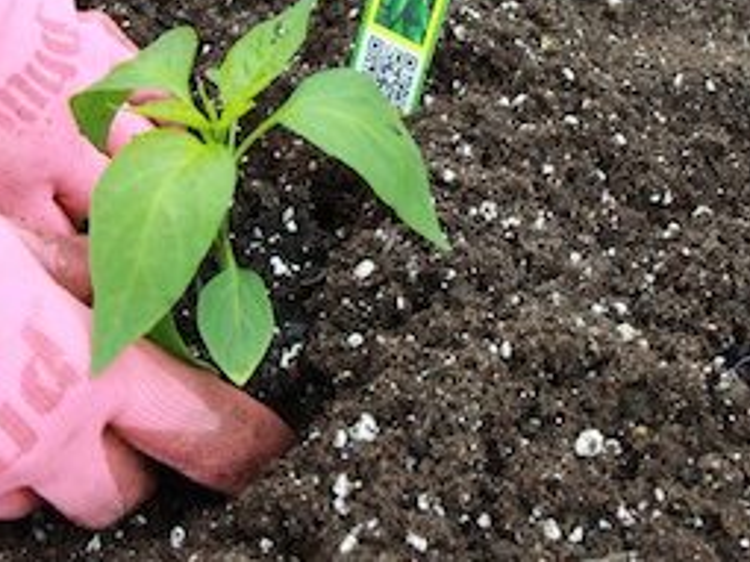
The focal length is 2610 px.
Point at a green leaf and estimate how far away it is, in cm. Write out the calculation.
Position in the image: (151, 230)
Opposite edges: (95, 369), (192, 136)
Span in pixels = √((192 − 95)² + (369 − 136)²) = 252 px
Real span ≈ 7.2 cm
Distance from the camera = focal length × real span ÷ span in pixels = 2610 × 7.2 ÷ 252 = 74.6 cm
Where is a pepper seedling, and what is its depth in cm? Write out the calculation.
Position in the image: (204, 175)
Opposite edges: (92, 369), (330, 69)
Span in pixels = √((330 − 92)² + (369 − 69)²) = 383 px
Real span ≈ 11.3 cm
Distance from the camera = focal length × real span ÷ span in pixels = 2610 × 11.3 ÷ 383 = 77.0 cm
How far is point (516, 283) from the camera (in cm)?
89.3
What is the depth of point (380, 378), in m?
0.86
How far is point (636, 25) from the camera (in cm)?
98.9
